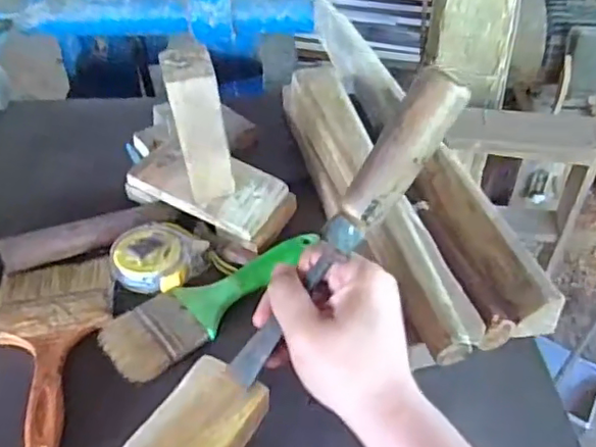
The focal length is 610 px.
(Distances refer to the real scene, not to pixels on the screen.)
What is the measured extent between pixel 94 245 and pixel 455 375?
0.323m

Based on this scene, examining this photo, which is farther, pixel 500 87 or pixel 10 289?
pixel 500 87

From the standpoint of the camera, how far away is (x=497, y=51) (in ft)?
3.973

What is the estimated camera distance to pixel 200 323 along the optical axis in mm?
473

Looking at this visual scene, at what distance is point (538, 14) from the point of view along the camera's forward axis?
1.378 metres

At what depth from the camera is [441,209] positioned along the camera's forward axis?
58.0 cm

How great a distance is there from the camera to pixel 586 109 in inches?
54.97

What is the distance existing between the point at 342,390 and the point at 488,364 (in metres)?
0.167

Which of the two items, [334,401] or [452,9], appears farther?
[452,9]

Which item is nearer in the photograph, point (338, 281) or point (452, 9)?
point (338, 281)

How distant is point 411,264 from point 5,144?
0.518 meters

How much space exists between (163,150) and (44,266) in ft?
0.490

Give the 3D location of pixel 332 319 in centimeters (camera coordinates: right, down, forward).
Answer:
(2.1, 5.8, 36.4)

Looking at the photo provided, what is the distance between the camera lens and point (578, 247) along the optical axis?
169.4 centimetres

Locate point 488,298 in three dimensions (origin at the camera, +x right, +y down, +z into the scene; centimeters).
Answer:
(15.0, 5.9, 47.4)

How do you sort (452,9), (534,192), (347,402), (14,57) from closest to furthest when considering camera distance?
1. (347,402)
2. (14,57)
3. (452,9)
4. (534,192)

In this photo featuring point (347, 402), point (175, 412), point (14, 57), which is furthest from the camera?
point (14, 57)

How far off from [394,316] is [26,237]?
0.331 m

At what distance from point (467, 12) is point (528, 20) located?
32.2 centimetres

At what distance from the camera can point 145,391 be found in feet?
1.427

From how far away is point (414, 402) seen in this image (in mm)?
340

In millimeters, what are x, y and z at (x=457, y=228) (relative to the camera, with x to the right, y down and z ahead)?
(149, 4, 560)

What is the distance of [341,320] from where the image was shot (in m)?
0.362
